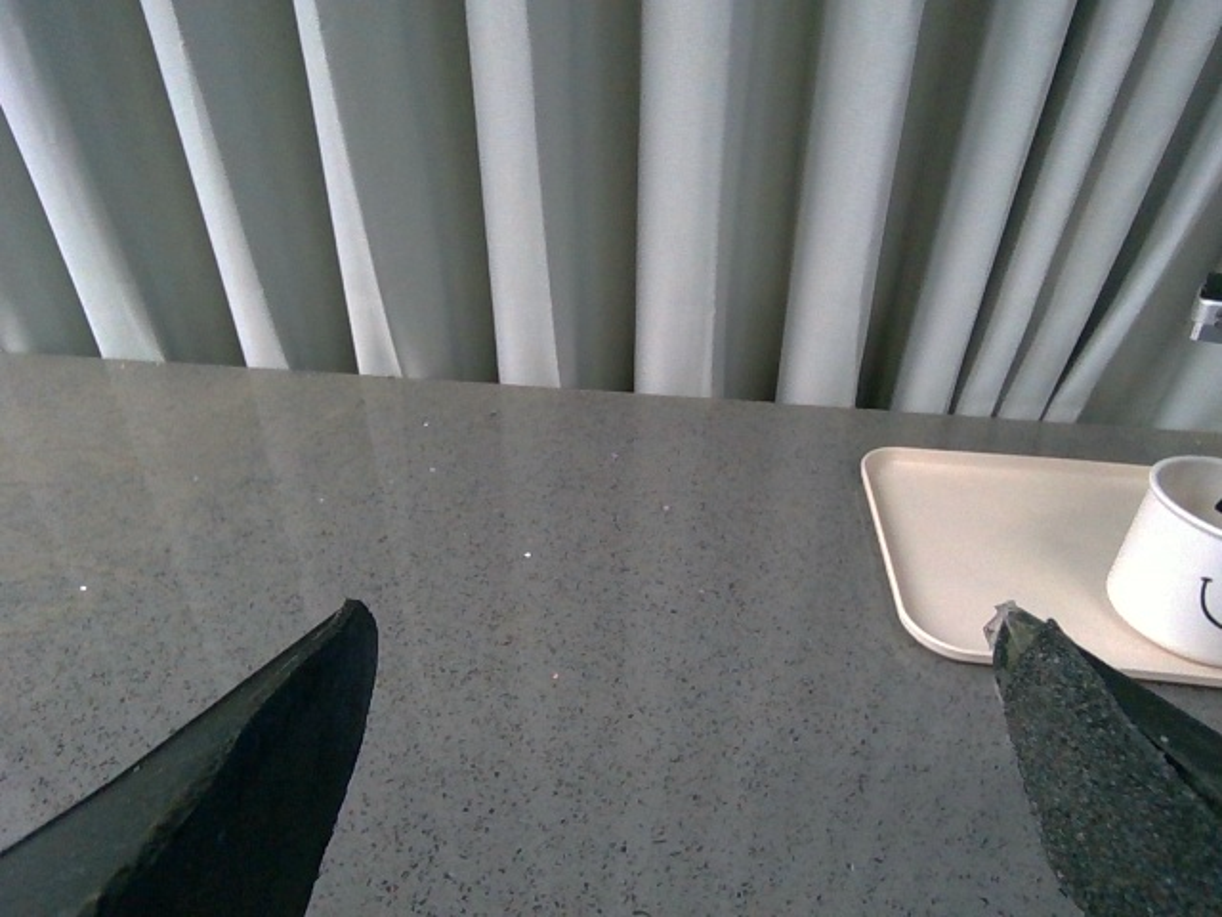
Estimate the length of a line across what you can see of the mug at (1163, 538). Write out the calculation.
Real size ≈ 10.4 cm
Endpoints: (1163, 459), (1163, 646)
Size in the image = 646 − 459 = 187 px
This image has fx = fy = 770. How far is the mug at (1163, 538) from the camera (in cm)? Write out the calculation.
Distance = focal length × real size ÷ size in the image = 770 × 10.4 ÷ 187 = 42.8 cm
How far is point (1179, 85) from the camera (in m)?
0.510
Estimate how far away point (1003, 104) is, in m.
0.532
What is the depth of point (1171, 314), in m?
0.629
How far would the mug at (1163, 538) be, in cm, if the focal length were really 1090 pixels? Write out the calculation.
Distance = focal length × real size ÷ size in the image = 1090 × 10.4 ÷ 187 = 60.6 cm
